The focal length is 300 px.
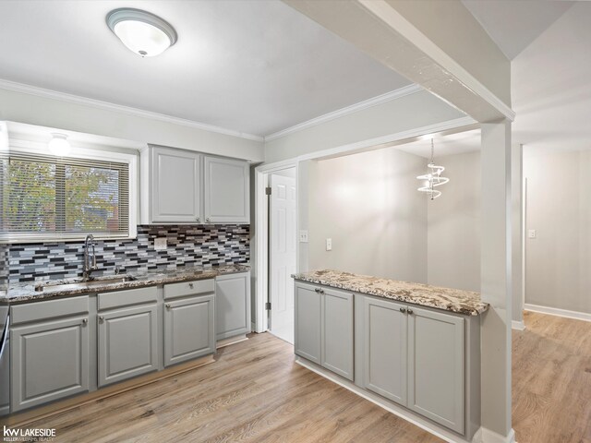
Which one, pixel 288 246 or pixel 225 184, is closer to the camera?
pixel 225 184

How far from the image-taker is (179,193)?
10.2 ft

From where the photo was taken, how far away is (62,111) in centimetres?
248

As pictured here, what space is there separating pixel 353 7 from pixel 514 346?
3.99m

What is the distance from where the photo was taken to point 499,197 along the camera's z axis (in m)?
1.87

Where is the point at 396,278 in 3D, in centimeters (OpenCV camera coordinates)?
(144, 81, 433)

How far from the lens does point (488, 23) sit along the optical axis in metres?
1.57

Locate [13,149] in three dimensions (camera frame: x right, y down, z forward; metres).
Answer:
(-2.33, -0.59, 2.51)

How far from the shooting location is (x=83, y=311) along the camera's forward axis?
2.33 meters

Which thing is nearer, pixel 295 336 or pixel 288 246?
pixel 295 336

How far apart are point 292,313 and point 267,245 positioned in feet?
3.45

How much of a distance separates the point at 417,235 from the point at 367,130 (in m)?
2.72

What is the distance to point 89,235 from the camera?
9.02ft

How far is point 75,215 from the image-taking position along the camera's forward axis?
110 inches

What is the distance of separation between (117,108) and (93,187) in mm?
789

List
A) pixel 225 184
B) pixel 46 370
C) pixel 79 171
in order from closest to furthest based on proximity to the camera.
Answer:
pixel 46 370
pixel 79 171
pixel 225 184

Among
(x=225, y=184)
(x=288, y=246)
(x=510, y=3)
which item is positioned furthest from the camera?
(x=288, y=246)

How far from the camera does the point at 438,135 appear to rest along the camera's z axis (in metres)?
2.27

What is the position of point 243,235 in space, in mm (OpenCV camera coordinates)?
(-677, 186, 3943)

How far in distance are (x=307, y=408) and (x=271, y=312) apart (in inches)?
67.2

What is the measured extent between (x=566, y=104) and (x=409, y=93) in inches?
61.7

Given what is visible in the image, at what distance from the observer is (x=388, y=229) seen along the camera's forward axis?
4199 mm

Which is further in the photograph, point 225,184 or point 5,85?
point 225,184
